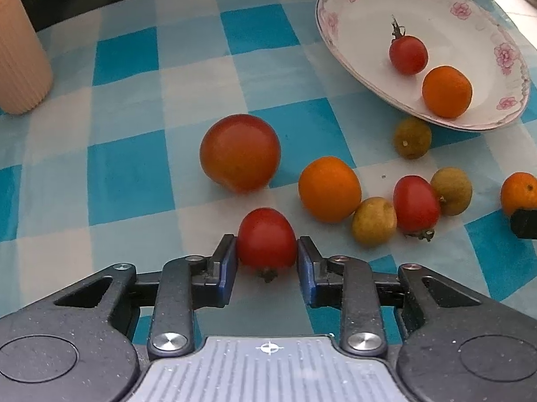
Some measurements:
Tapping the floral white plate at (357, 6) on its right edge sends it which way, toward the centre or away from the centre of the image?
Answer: toward the centre
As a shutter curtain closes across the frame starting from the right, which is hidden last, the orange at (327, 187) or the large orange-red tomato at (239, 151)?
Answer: the large orange-red tomato
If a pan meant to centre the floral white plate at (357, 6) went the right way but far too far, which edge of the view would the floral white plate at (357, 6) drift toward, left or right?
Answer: left
